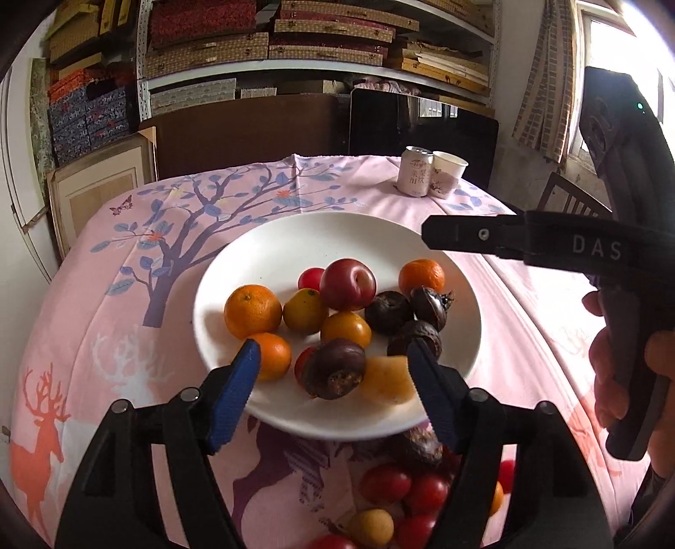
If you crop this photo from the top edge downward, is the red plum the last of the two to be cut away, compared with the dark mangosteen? no
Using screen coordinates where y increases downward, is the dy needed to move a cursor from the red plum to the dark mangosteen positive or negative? positive
